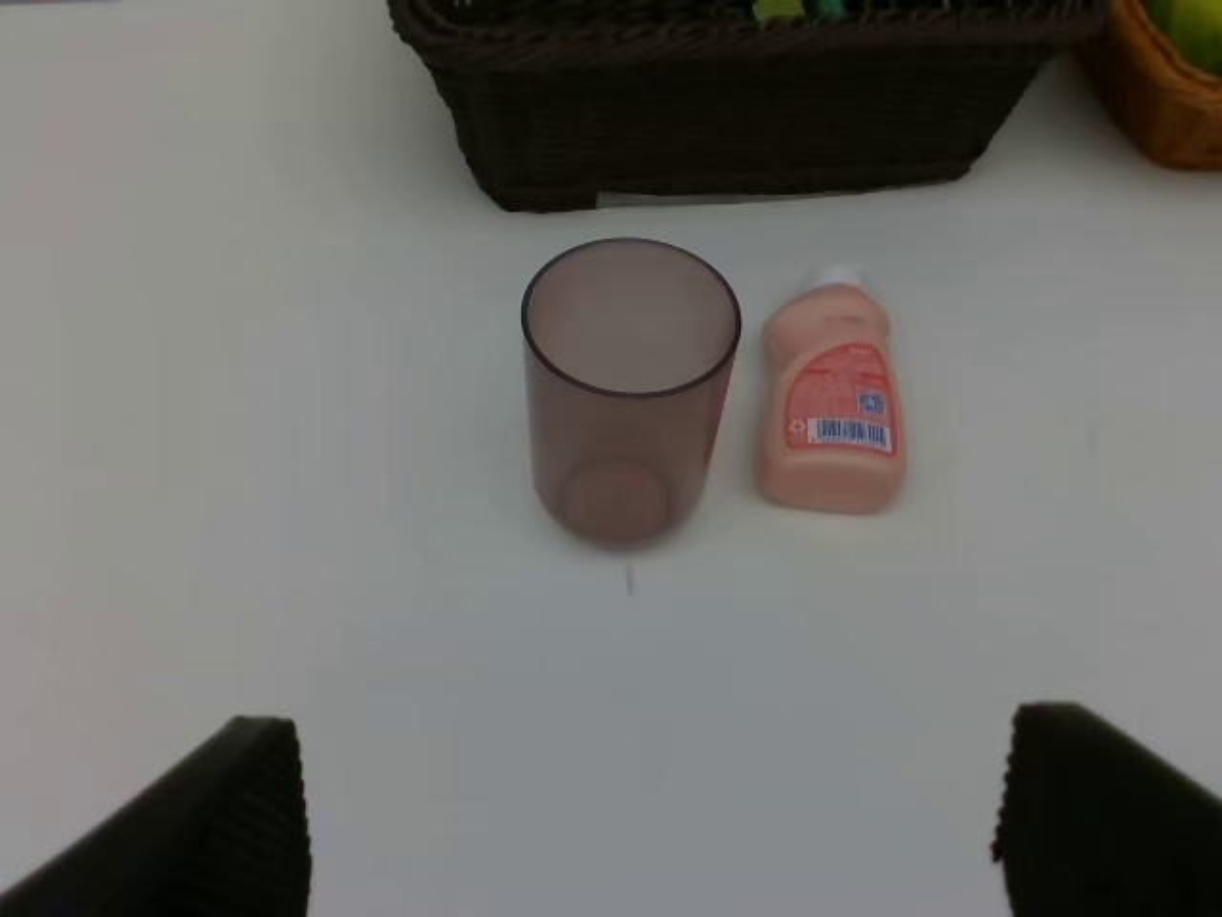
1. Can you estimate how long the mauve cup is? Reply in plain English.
The maximum extent of the mauve cup is roughly 0.11 metres.
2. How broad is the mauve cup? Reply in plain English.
A gripper closing on the mauve cup needs an opening of about 0.06 metres.
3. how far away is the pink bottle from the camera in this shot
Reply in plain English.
The distance between the lens and the pink bottle is 0.42 metres.
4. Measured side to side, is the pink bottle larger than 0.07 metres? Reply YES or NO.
NO
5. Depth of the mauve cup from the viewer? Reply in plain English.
The depth of the mauve cup is 0.38 metres.
